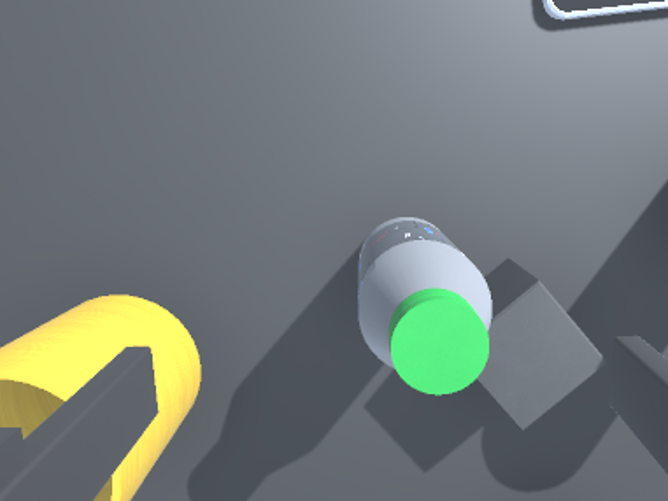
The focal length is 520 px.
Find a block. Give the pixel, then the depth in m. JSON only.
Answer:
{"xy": [532, 347], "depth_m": 0.226}

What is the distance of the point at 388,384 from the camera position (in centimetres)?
28.5

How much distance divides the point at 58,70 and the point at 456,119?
0.651 feet

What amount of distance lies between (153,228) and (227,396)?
98mm

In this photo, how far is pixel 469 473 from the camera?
0.29 metres

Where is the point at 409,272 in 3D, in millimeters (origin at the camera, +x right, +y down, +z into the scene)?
(26, 7, 178)

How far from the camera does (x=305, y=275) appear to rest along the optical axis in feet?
0.91

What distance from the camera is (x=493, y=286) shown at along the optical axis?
0.827 feet

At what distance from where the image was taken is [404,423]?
289 millimetres

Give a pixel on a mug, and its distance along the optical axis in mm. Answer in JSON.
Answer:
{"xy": [63, 372], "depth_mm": 199}

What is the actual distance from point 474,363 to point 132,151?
200 millimetres

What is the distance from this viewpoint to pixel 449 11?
24.6cm

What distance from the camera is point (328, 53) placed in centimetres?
25.4

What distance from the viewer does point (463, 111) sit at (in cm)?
25.5

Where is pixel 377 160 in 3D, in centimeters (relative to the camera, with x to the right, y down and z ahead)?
(2.3, -4.6, 26.2)

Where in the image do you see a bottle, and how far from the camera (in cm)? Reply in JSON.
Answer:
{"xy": [425, 312], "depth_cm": 15.5}
